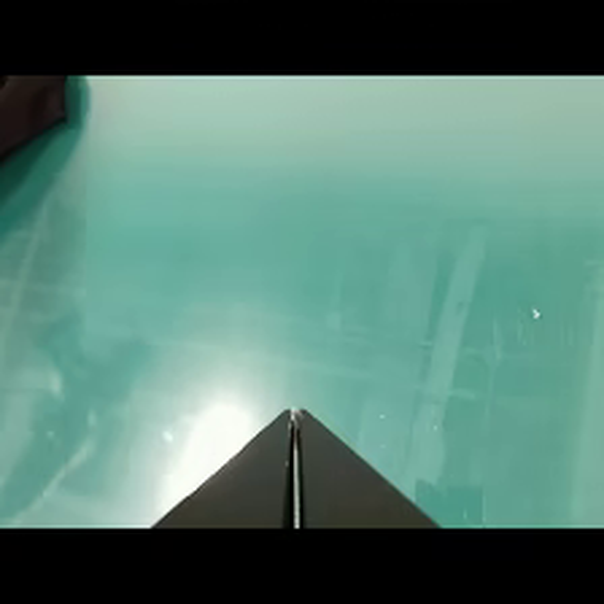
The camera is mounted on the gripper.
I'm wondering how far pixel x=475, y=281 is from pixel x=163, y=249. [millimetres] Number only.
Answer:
228
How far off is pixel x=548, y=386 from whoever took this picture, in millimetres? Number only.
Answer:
378
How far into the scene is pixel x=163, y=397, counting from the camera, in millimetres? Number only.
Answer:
440
